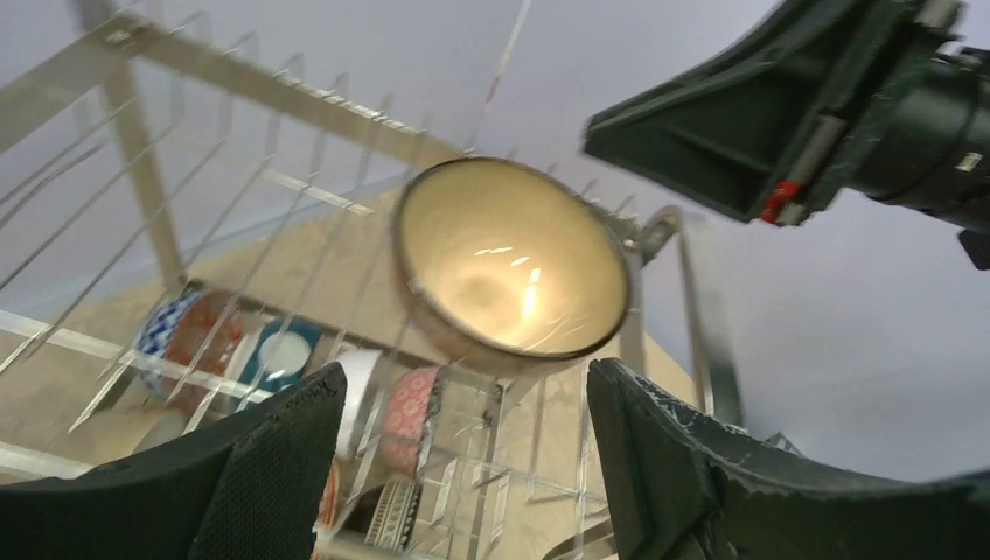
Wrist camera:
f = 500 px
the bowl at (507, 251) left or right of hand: right
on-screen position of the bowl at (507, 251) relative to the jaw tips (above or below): above
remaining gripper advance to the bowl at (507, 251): 12.9 cm
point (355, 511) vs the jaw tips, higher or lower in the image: lower
